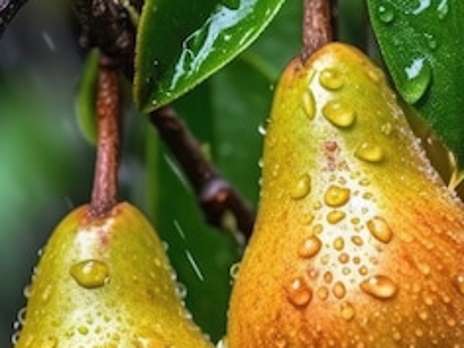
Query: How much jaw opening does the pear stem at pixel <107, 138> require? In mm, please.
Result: 5
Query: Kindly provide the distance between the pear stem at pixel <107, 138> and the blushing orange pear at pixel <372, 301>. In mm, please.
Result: 89
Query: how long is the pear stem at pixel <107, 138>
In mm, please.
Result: 33
